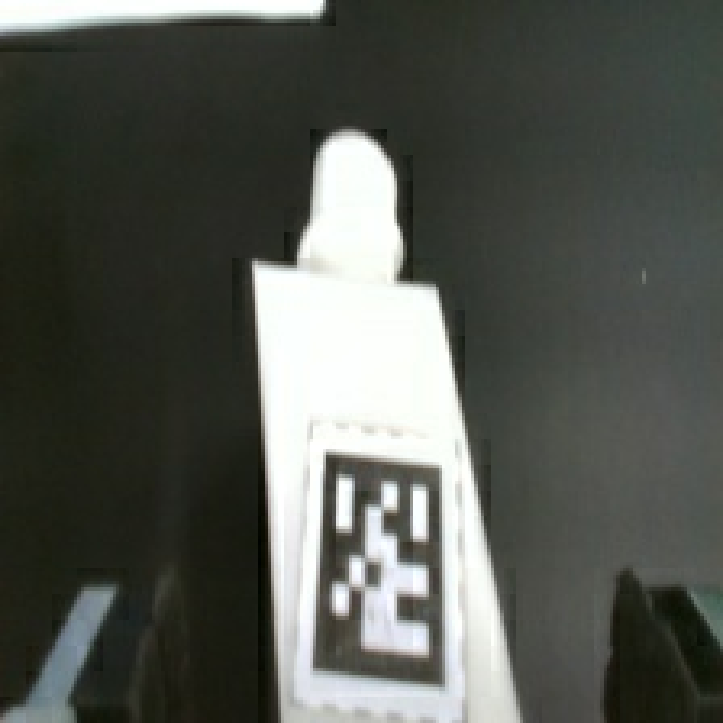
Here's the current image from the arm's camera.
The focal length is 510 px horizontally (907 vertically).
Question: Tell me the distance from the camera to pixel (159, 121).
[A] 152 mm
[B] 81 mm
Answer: A

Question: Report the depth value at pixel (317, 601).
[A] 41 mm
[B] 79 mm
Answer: B

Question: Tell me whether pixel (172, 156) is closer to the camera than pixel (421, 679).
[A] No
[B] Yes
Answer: A

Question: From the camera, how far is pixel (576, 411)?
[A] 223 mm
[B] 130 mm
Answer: B

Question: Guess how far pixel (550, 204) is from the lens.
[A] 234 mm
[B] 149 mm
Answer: B

